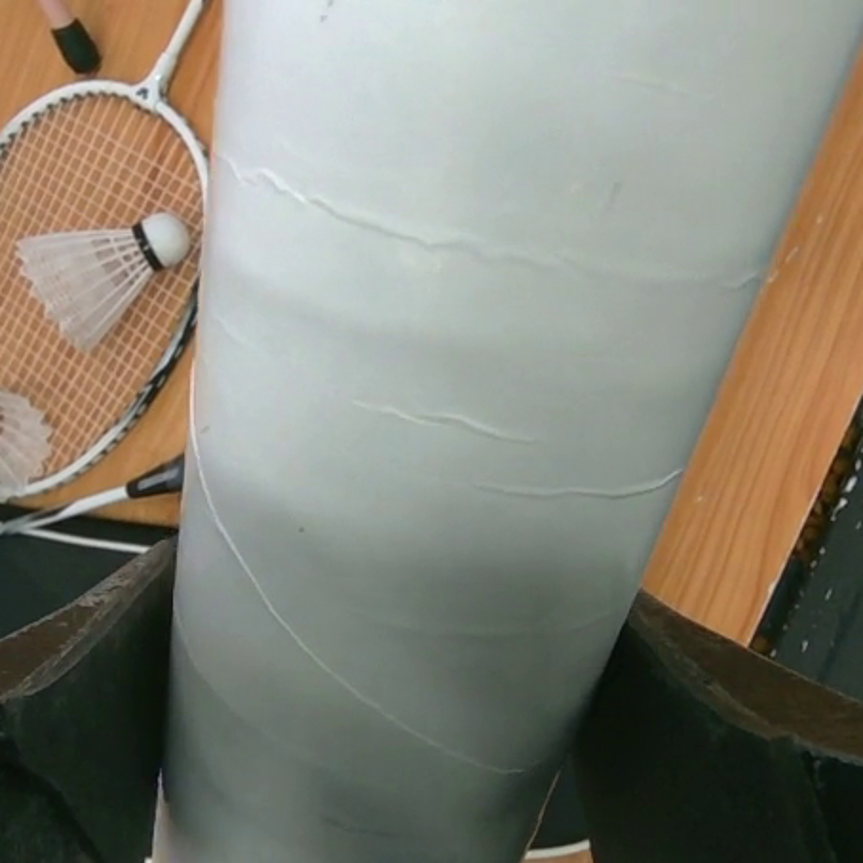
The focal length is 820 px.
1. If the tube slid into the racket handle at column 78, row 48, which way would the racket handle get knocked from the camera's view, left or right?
Left.
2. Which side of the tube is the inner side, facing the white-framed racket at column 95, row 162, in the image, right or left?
Left.
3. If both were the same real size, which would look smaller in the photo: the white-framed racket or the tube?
The white-framed racket.
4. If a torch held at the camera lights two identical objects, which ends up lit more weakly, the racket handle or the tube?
The racket handle.
